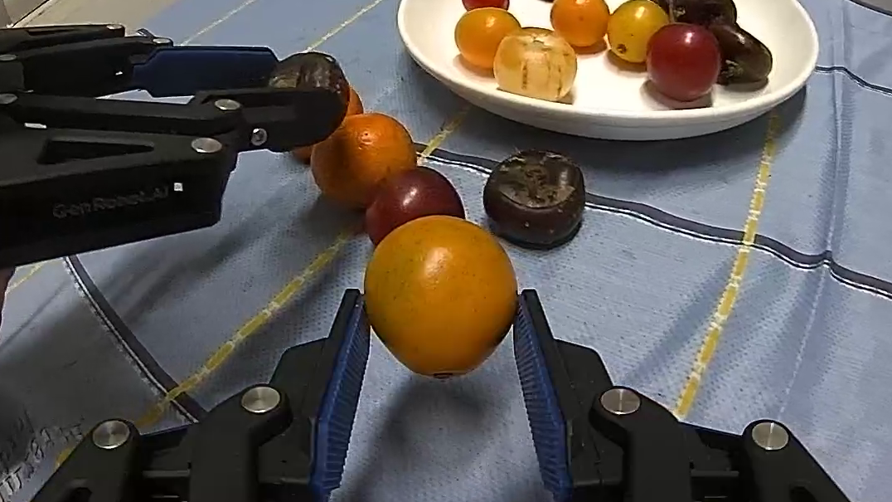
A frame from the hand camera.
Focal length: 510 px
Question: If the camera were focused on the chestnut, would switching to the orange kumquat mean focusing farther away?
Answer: No

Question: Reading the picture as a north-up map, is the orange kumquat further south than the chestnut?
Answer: Yes

